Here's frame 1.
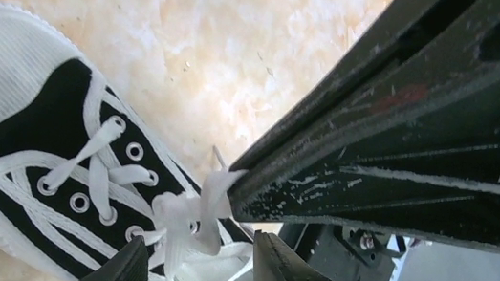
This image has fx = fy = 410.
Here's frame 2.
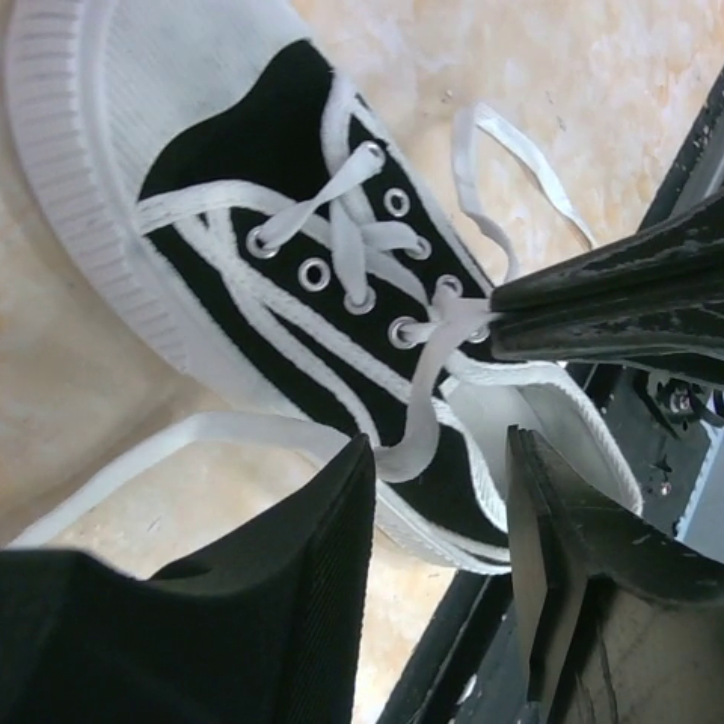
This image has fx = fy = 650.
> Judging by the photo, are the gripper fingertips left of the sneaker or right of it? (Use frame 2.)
Right.
